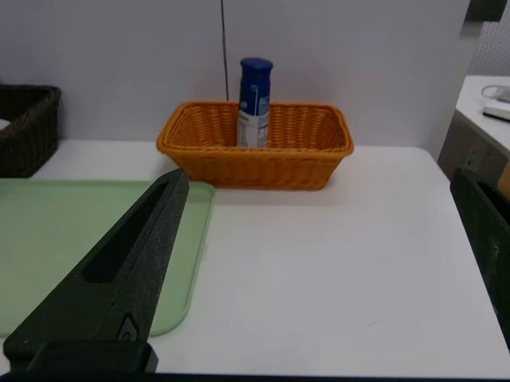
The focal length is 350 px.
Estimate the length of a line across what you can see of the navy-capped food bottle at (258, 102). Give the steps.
True size ≈ 4.4 cm
Opposite edges: (240, 101), (269, 103)
Size in the image = √((269 - 240)² + (103 - 101)²) = 29 px
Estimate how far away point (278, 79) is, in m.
0.631
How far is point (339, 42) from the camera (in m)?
0.595
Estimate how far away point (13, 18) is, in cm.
55.7
